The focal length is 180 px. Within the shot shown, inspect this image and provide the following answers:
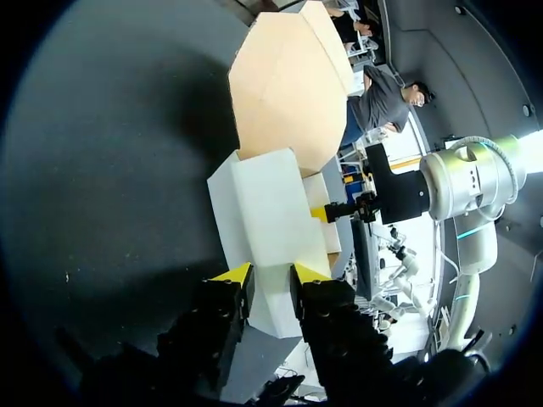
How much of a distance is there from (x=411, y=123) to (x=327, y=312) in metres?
5.256

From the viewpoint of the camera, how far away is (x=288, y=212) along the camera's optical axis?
11.5cm

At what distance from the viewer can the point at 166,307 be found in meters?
0.084

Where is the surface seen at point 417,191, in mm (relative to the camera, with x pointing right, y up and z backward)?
(189, 10, -178)

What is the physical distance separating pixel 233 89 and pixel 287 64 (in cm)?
5.1

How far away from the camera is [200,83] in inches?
5.95

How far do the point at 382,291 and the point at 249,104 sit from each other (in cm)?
208.5

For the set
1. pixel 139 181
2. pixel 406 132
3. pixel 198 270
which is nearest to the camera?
pixel 139 181

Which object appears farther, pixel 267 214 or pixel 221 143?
pixel 221 143

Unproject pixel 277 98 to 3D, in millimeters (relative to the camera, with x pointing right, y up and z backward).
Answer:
(4, 75, -119)

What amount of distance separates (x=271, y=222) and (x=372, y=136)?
16.595 feet

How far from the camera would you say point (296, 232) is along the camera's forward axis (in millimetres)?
115

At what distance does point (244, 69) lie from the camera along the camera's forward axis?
0.084 meters

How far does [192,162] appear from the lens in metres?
0.131

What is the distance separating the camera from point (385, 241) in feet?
4.629

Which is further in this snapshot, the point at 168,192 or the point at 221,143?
the point at 221,143

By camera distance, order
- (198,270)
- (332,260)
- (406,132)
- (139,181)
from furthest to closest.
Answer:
(406,132) > (332,260) > (198,270) > (139,181)

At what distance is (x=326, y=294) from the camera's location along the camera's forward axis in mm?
73

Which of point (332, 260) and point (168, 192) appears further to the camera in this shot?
point (332, 260)

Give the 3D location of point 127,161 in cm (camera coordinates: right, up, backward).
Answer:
(-9.3, 2.4, -8.5)

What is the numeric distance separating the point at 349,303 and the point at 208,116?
7.23 inches

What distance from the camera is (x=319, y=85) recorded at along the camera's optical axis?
0.496 ft

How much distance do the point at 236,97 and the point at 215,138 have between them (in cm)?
7.3
